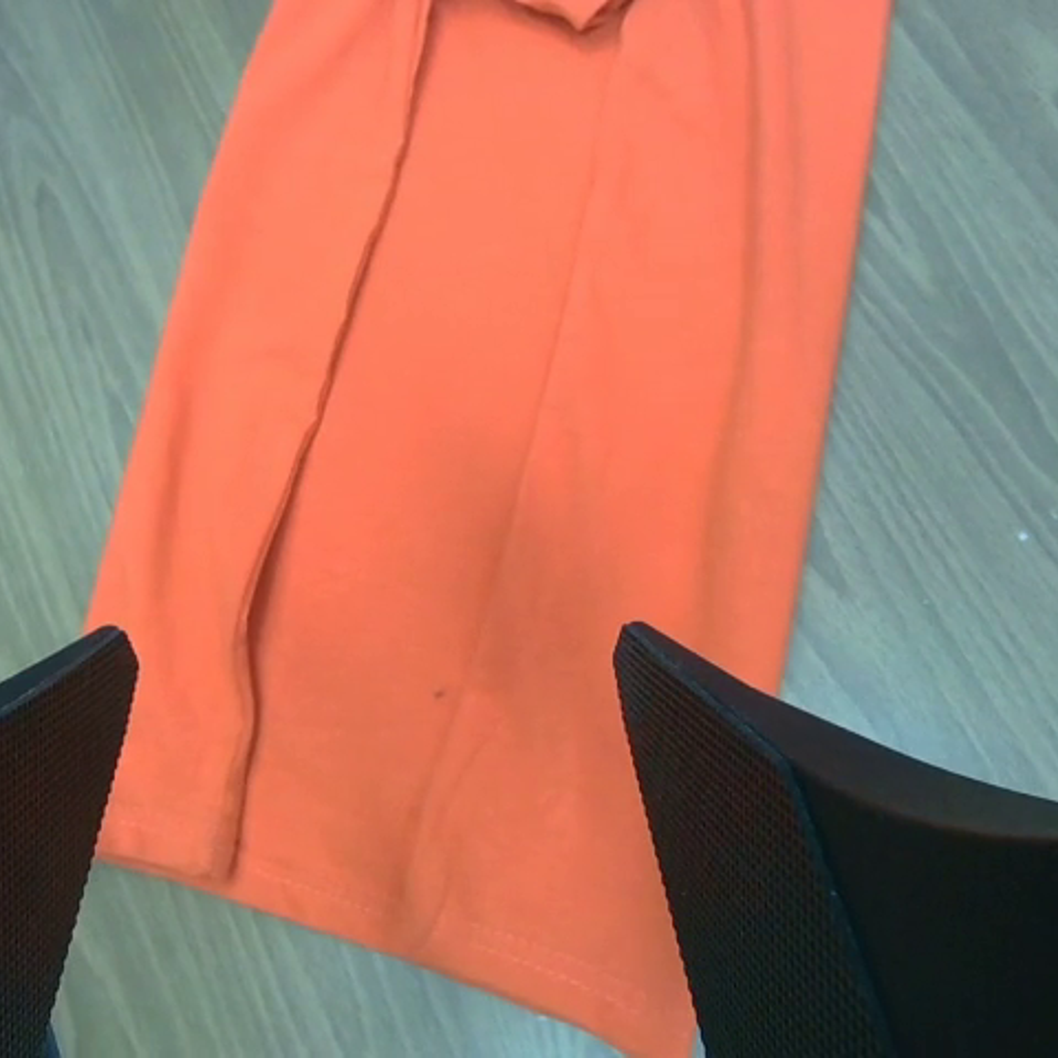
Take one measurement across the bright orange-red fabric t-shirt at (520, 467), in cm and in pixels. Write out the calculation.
Actual size ≈ 25.1 cm
Edges: (155, 378), (805, 538)
Apparent size = √((805 − 155)² + (538 − 378)²) = 669 px
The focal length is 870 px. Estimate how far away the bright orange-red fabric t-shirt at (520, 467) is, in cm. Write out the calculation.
Distance = focal length × actual size ÷ apparent size = 870 × 25.1 ÷ 669 = 32.6 cm
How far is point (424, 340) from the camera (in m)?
0.328
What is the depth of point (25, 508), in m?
0.368
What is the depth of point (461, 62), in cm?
34.5
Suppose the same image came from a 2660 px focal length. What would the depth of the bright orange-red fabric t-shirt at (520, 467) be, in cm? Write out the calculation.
Distance = focal length × actual size ÷ apparent size = 2660 × 25.1 ÷ 669 = 99.8 cm
